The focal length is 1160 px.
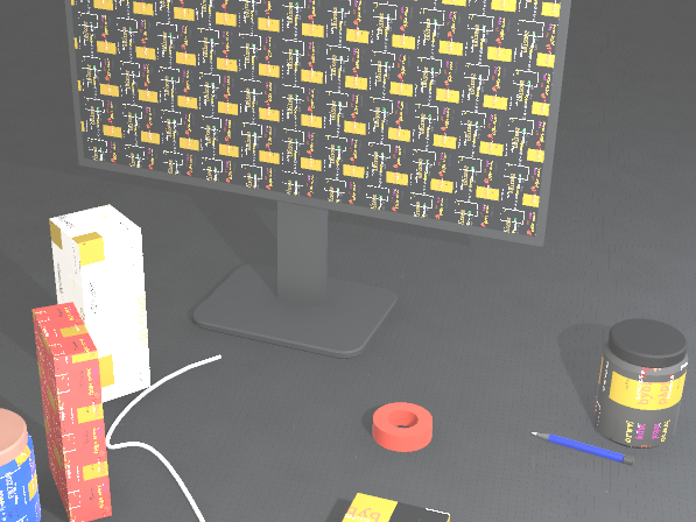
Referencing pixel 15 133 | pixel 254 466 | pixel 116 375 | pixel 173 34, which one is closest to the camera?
pixel 254 466

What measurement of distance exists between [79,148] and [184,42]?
8.52 inches

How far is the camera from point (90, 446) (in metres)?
1.039

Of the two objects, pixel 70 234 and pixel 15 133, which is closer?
pixel 70 234

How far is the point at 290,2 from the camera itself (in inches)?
49.77

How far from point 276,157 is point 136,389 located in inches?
12.21

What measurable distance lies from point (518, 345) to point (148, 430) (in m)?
0.449

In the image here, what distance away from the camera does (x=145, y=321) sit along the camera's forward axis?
124.0 cm

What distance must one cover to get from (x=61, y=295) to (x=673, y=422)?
65.2cm

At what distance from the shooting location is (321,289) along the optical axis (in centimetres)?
142.6

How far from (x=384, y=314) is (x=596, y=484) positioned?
37.4cm

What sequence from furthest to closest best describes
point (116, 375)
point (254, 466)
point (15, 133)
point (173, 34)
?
point (15, 133) > point (173, 34) > point (116, 375) > point (254, 466)

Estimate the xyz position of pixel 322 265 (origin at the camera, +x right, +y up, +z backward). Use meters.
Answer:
(-0.031, -0.005, -1.414)

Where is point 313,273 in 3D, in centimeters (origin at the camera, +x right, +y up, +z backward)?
(-4.2, -1.5, -141.2)

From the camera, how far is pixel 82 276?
117.2 centimetres

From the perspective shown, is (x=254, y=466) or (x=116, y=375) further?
(x=116, y=375)

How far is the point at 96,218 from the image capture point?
3.969 ft

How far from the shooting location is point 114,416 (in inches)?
48.25

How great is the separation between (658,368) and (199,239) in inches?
27.69

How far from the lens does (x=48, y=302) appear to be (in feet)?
4.735

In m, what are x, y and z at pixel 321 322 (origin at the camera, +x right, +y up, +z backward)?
(-0.032, -0.073, -1.396)

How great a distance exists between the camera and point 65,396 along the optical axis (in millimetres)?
1007
